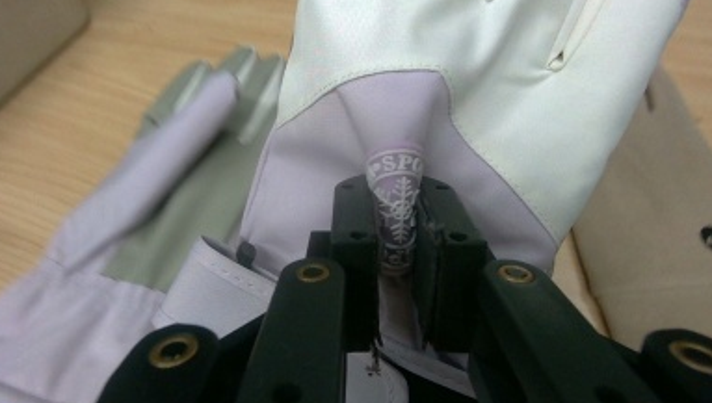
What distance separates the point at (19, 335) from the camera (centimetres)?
about 18.8 cm
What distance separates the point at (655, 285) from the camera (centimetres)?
about 18.4 cm
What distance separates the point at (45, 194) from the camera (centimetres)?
about 26.8 cm
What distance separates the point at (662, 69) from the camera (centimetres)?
about 26.1 cm
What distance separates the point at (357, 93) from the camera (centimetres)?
about 9.5 cm
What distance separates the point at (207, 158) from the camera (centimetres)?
about 23.2 cm
